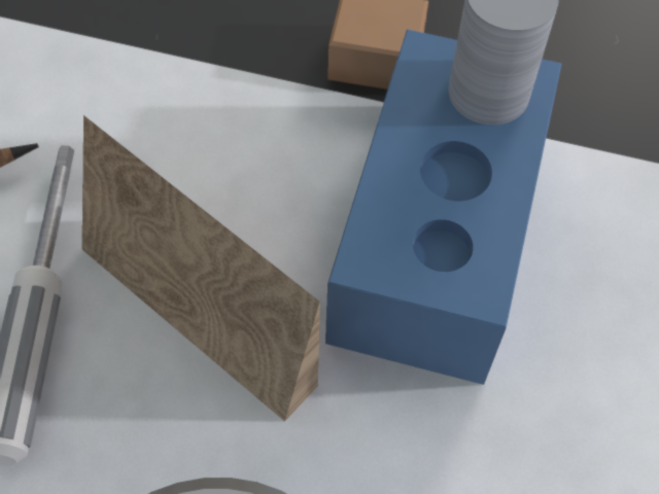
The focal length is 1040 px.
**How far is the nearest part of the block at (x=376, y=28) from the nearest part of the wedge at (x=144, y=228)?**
10.9 cm.

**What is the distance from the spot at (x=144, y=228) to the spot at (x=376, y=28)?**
13.7 cm.

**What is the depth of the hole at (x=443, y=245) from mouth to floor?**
0.7 cm.

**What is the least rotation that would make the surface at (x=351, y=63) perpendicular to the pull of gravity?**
90 deg.

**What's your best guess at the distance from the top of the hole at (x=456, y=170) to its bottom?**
0.7 cm.

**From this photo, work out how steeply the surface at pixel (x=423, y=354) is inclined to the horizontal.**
90 deg.

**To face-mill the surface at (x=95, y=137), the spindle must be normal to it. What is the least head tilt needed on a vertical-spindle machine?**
75 deg.

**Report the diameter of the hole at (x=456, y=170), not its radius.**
2.5 cm.

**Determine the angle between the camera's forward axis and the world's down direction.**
30 deg.

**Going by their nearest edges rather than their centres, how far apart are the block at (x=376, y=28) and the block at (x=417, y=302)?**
0.9 cm.

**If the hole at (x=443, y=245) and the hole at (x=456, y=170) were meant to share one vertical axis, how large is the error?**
3.1 cm.

